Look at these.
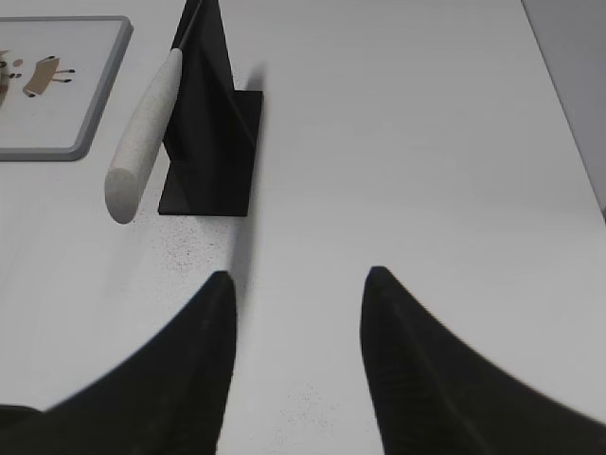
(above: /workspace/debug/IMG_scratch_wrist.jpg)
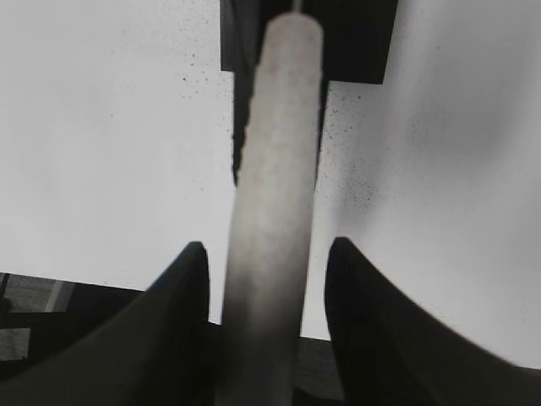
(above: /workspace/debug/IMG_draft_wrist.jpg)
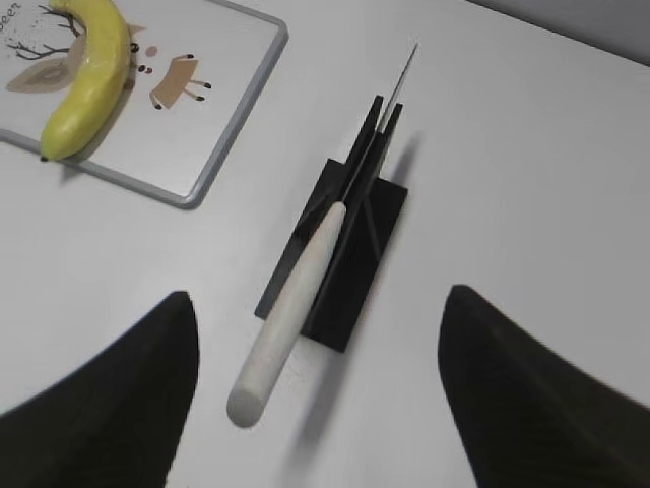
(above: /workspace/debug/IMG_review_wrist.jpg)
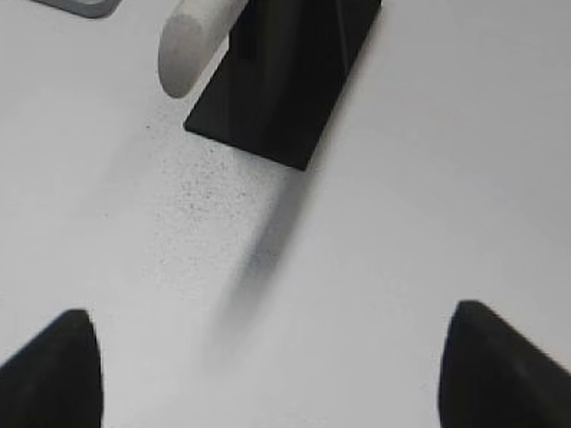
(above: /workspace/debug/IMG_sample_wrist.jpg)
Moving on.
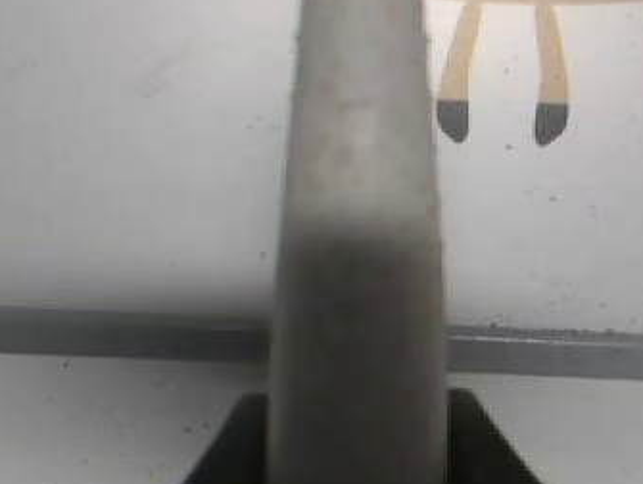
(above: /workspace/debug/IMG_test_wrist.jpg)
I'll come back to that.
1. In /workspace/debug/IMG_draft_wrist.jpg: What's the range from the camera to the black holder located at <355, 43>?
Estimated at 18.9 centimeters.
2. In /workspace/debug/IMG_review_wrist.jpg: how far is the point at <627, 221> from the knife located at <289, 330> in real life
I'd say 34.6 centimeters.
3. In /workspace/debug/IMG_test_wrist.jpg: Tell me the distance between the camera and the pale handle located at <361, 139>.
The depth is 9.5 centimeters.
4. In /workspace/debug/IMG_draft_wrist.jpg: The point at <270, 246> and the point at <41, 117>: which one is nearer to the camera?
That would be the point at <270, 246>.
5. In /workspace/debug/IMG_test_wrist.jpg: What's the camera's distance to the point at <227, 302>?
It's about 15.9 centimeters away.
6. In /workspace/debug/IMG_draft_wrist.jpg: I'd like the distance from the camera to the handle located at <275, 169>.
Close to 7.4 centimeters.
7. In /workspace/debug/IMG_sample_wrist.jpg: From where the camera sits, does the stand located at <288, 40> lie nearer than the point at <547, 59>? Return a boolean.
True
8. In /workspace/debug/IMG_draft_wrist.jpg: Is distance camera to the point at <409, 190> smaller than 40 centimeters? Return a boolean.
True
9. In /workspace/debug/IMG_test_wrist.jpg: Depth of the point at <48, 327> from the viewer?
16.2 centimeters, roughly.
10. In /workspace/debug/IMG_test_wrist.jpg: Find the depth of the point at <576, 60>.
I'd estimate 14.9 centimeters.
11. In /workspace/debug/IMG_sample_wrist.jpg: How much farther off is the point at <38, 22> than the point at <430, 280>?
It's 8.2 centimeters farther away.
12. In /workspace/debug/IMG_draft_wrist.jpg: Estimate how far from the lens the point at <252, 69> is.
Close to 7.3 centimeters.
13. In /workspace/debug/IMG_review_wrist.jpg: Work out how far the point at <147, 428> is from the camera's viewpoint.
About 8.9 centimeters from the camera.
